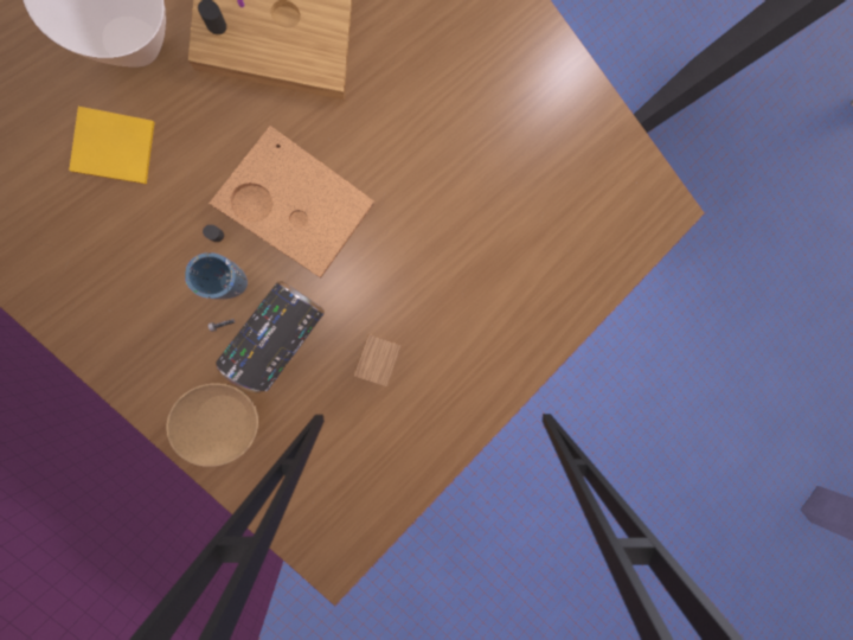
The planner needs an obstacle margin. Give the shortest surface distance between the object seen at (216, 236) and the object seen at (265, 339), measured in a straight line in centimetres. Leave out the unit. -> 9.3
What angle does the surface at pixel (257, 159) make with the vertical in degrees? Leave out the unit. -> 90
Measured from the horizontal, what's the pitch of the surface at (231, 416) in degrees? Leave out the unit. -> 0
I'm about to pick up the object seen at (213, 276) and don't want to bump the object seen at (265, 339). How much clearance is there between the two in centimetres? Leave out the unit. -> 2.7
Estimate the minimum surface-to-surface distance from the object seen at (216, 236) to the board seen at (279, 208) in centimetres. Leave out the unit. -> 1.8
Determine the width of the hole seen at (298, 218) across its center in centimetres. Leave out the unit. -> 2.3
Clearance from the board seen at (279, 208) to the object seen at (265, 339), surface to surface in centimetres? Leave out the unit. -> 3.0
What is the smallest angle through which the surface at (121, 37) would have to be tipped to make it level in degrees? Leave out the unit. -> 0
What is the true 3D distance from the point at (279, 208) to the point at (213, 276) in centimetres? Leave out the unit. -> 11.6
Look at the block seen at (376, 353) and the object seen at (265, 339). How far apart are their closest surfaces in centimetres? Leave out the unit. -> 6.1
